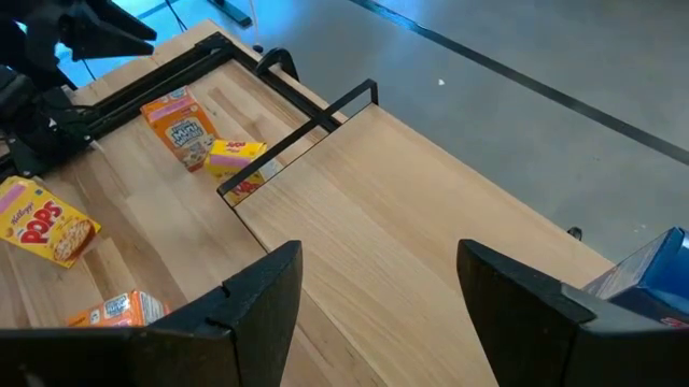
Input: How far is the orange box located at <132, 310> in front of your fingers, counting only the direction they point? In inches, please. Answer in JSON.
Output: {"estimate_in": 6.9}
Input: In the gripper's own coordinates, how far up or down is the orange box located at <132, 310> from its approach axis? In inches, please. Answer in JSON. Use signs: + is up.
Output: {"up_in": -6.5}
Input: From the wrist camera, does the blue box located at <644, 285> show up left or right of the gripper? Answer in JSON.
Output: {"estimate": "right"}
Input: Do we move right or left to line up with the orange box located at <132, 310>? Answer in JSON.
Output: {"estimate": "left"}
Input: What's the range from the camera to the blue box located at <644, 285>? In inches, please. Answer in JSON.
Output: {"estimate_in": 6.1}
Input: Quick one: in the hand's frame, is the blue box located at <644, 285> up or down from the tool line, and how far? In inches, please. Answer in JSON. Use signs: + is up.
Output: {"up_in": -1.5}
